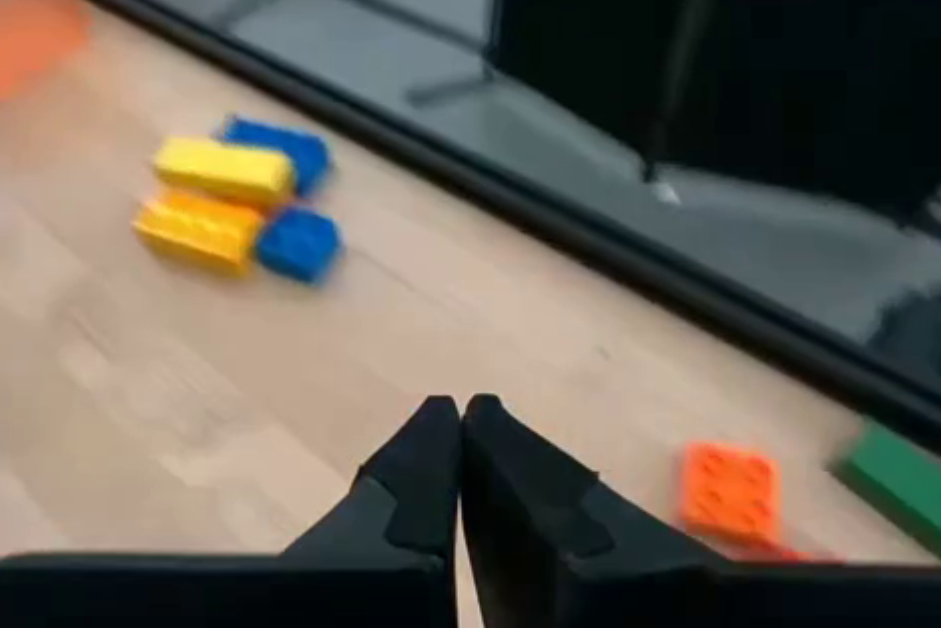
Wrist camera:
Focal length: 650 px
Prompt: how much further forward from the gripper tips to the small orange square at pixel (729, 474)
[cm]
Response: Around 11.3 centimetres to go.

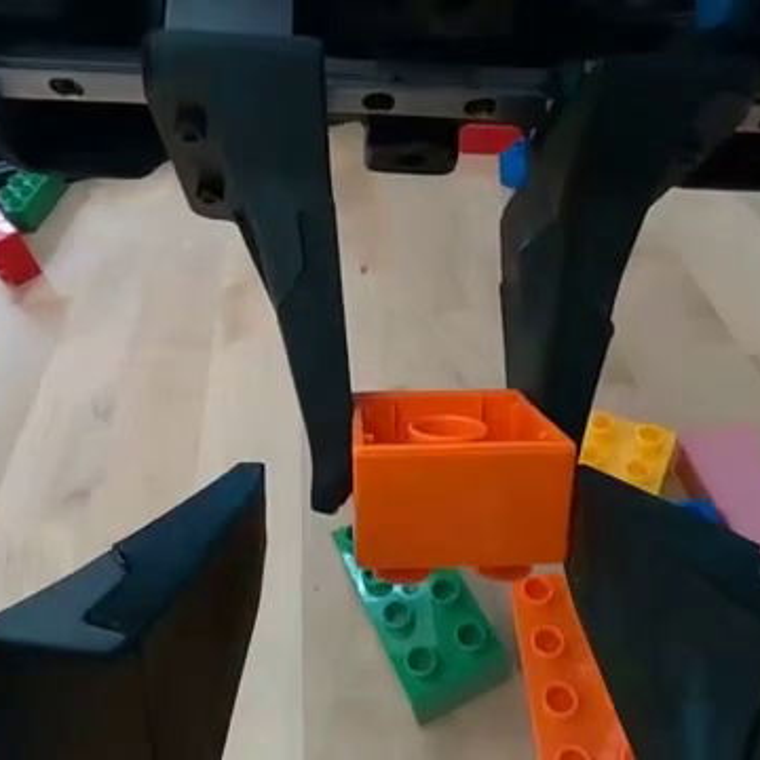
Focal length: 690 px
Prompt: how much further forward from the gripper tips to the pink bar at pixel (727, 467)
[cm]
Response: Around 11.0 centimetres to go.

